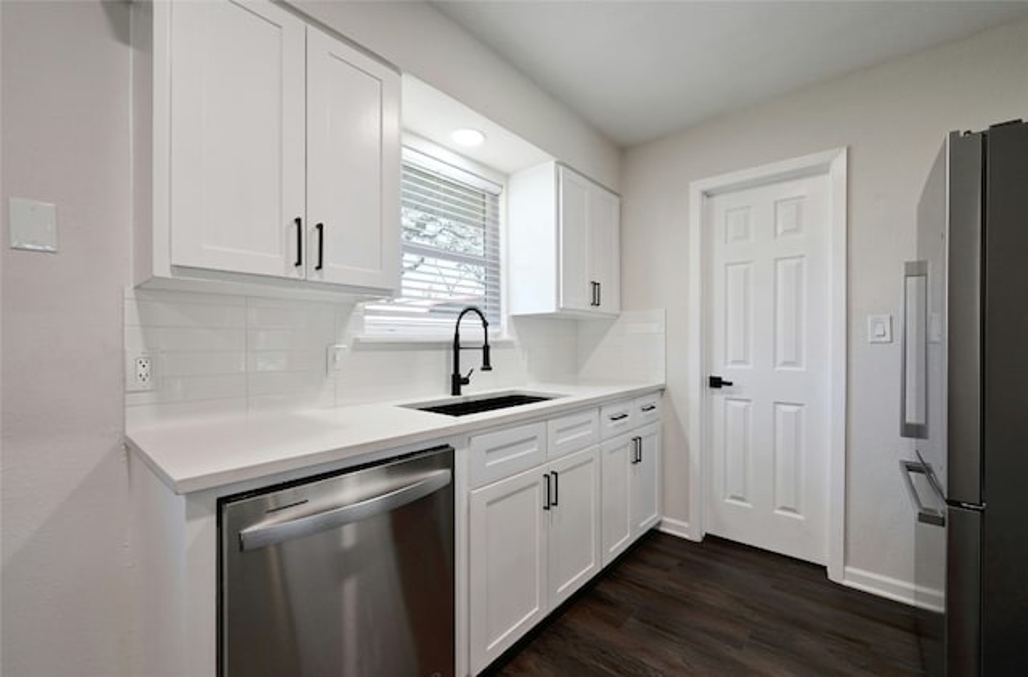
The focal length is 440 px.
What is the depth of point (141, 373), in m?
1.29
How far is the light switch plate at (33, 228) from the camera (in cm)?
114.5
